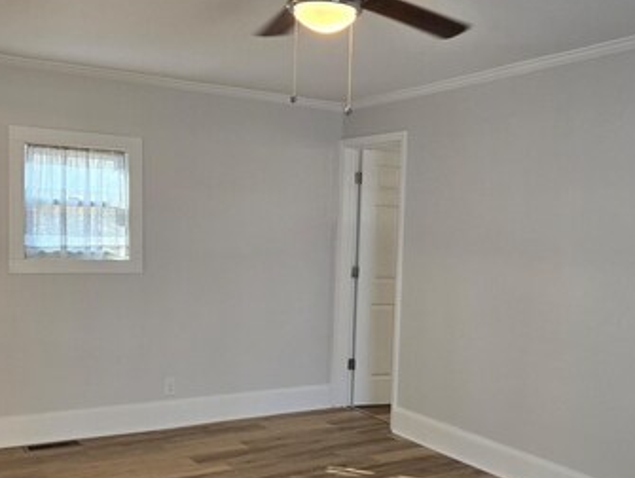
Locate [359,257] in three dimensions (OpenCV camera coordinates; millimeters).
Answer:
(347, 154, 6159)

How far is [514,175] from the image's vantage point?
4.46 meters

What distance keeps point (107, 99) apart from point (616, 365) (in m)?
3.63

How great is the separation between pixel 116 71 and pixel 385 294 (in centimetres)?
267

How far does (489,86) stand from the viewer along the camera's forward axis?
15.3ft

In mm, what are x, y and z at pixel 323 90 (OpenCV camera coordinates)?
(50, -1054, 5513)

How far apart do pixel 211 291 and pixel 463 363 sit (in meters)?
1.95

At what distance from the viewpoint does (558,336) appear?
4.09 metres

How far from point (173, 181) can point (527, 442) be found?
299 centimetres

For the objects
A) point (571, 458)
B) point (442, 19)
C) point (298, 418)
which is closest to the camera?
point (442, 19)

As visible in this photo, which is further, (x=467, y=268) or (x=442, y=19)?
(x=467, y=268)

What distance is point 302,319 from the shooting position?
597 centimetres

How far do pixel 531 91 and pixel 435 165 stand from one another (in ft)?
3.08

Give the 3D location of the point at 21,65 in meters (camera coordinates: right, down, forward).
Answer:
(-1.83, -1.06, 4.94)

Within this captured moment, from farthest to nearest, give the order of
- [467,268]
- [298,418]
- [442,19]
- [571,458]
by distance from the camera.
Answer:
[298,418] > [467,268] > [571,458] > [442,19]

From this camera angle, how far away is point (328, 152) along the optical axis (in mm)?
6085

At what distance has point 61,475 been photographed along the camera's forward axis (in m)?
4.36

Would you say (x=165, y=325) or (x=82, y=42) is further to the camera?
(x=165, y=325)

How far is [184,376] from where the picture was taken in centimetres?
549

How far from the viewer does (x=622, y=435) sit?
12.1 feet

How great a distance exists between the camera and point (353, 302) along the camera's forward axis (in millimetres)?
6152

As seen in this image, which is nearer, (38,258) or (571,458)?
(571,458)

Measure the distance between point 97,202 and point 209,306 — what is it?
107 centimetres
